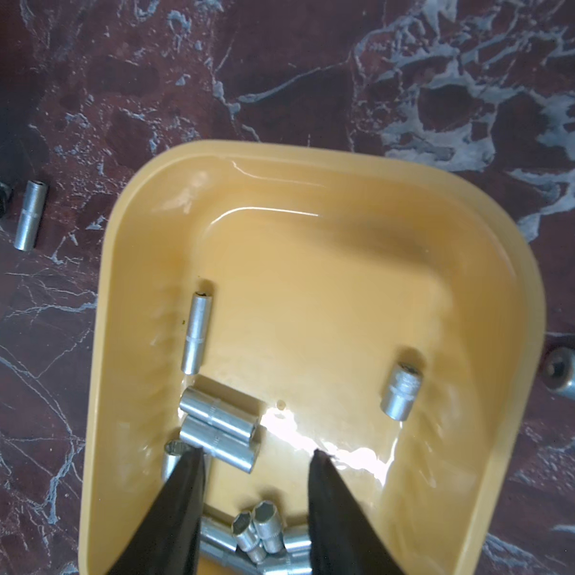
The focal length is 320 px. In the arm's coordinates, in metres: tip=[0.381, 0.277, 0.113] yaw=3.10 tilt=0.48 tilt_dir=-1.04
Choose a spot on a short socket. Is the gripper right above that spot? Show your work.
Short socket: at (405, 384)
Going straight down, the gripper lands at: (299, 365)
Offset right in the picture ≈ 0.054 m
Offset up in the picture ≈ 0.000 m
Picture right, in the arm's axes = (cos(yaw), sin(yaw)) = (cos(3.10), sin(3.10)) = (-0.999, 0.042)
Picture up, in the arm's axes = (-sin(yaw), cos(yaw)) = (-0.042, -0.999)
Move = offset right * picture right + offset up * picture up = 0.054 * (-0.999, 0.042) + 0.000 * (-0.042, -0.999) = (-0.054, 0.002) m
Goal = tip + move = (0.381, 0.277) + (-0.054, 0.002) = (0.327, 0.279) m
Distance to move = sqrt((-0.054)^2 + 0.002^2) = 0.054 m
Lined up (within 0.02 m)? 0.054 >= 0.02, so no
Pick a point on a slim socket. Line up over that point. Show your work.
Slim socket: at (200, 306)
Going straight down, the gripper lands at: (299, 365)
Offset right in the picture ≈ -0.058 m
Offset up in the picture ≈ 0.032 m
Picture right, in the arm's axes = (cos(yaw), sin(yaw)) = (cos(3.10), sin(3.10)) = (-0.999, 0.042)
Picture up, in the arm's axes = (-sin(yaw), cos(yaw)) = (-0.042, -0.999)
Move = offset right * picture right + offset up * picture up = -0.058 * (-0.999, 0.042) + 0.032 * (-0.042, -0.999) = (0.057, -0.034) m
Goal = tip + move = (0.381, 0.277) + (0.057, -0.034) = (0.438, 0.243) m
Distance to move = sqrt(0.057^2 + (-0.034)^2) = 0.066 m
Lined up before moving (within 0.02 m)? 0.066 >= 0.02, so no
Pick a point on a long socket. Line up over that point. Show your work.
Long socket: at (207, 408)
Going straight down, the gripper lands at: (299, 365)
Offset right in the picture ≈ -0.054 m
Offset up in the picture ≈ -0.026 m
Picture right, in the arm's axes = (cos(yaw), sin(yaw)) = (cos(3.10), sin(3.10)) = (-0.999, 0.042)
Picture up, in the arm's axes = (-sin(yaw), cos(yaw)) = (-0.042, -0.999)
Move = offset right * picture right + offset up * picture up = -0.054 * (-0.999, 0.042) + (-0.026) * (-0.042, -0.999) = (0.055, 0.024) m
Goal = tip + move = (0.381, 0.277) + (0.055, 0.024) = (0.436, 0.301) m
Distance to move = sqrt(0.055^2 + 0.024^2) = 0.060 m
Lined up before moving (within 0.02 m)? 0.060 >= 0.02, so no
